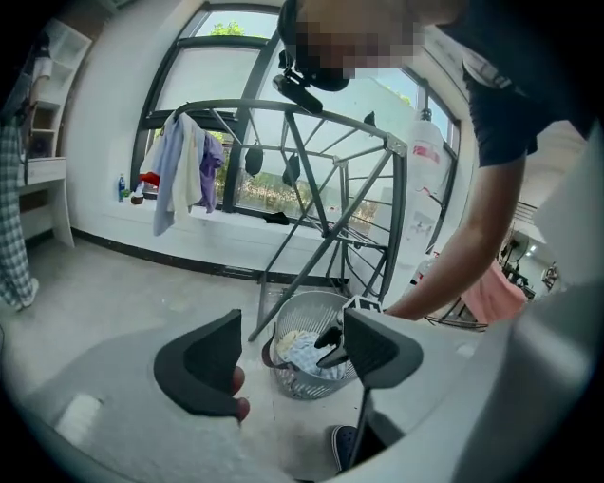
**depth check: the spot at (268, 107) vs the spot at (228, 245), which is farther**
spot at (228, 245)

**What's the distance to the spot at (384, 262) from the camera position? I need it in centimeters. Leave out the unit.**
52.8

**Looking at this photo, what's the depth of the spot at (285, 247)? I need it in centimeters. Leave out the unit.**
92.4

**What's the distance from my viewpoint to the spot at (273, 279)? I need it in centimeters. Leave out the unit.**
99.0

**From where the camera sits, does the spot at (247, 152) lie nearer than the spot at (274, 192)? True or false?**
True

